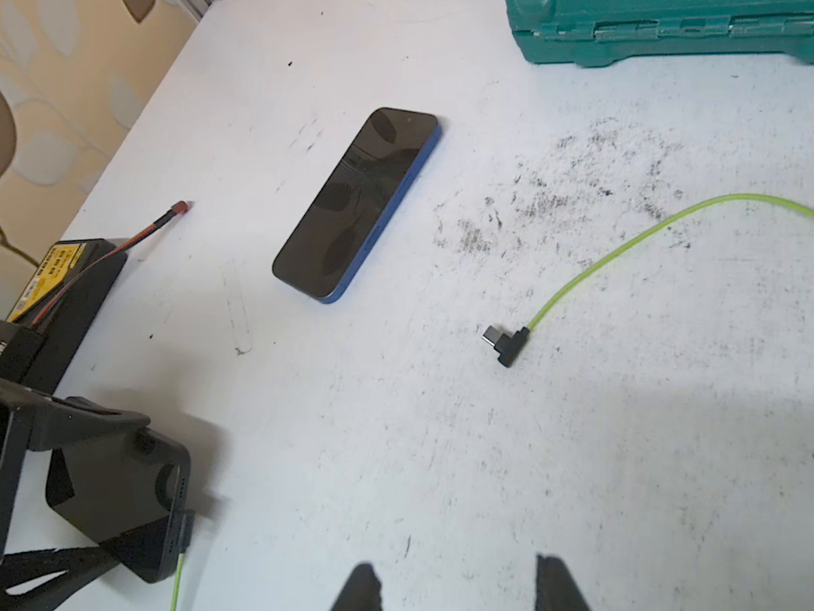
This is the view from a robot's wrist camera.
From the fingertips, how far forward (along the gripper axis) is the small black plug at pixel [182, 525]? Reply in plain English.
143 mm ahead.
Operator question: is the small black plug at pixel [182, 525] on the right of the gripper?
No
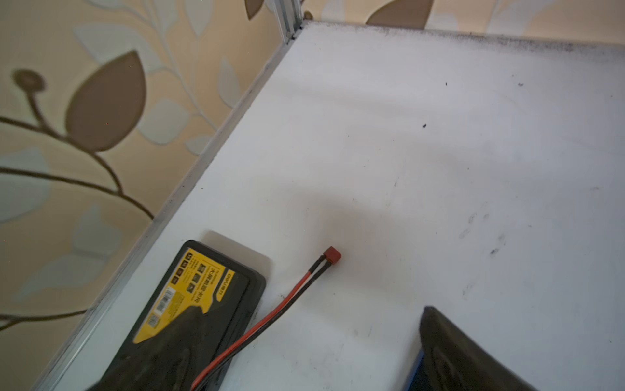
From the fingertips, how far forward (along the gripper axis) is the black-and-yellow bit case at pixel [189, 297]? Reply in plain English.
67 mm ahead.
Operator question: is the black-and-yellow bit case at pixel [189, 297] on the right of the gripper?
No
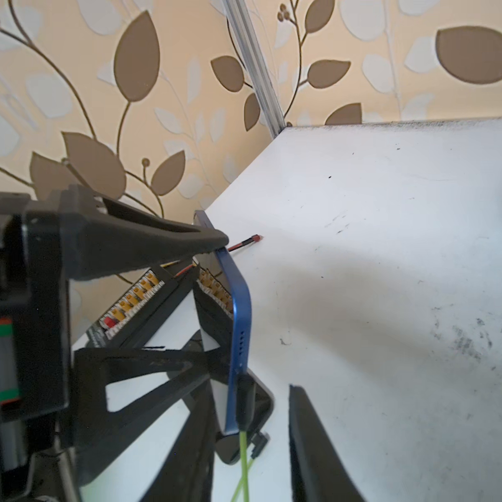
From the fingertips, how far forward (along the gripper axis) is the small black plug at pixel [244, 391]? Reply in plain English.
26 mm ahead.
